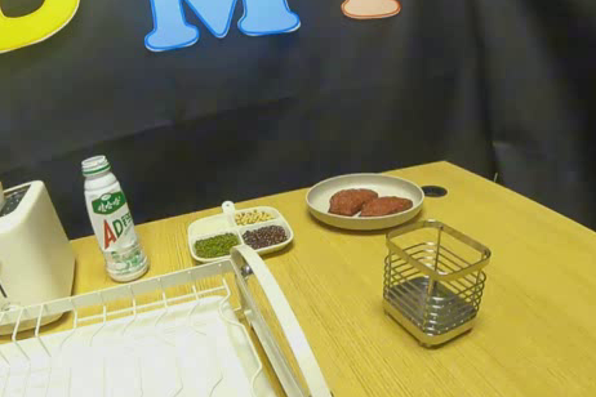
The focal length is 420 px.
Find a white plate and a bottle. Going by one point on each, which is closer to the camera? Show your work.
White plate: at (367, 179), depth ≈ 74.0 cm
Bottle: at (102, 192), depth ≈ 53.2 cm
Comparison: 53.2 < 74.0
Answer: bottle
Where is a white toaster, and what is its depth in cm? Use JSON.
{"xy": [10, 254], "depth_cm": 44.6}
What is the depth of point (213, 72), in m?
0.808
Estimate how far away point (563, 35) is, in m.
0.650
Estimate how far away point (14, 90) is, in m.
0.686
